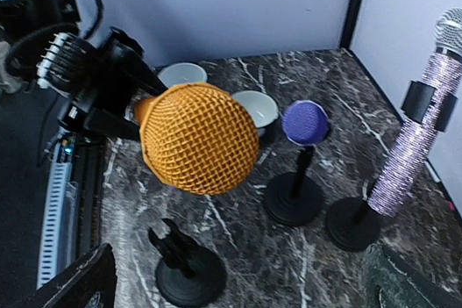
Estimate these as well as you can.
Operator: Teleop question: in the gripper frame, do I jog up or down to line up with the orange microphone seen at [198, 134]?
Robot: Go up.
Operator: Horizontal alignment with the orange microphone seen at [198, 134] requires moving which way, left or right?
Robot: Hmm, left.
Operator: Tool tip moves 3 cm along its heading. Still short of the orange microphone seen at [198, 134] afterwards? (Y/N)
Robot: Y.
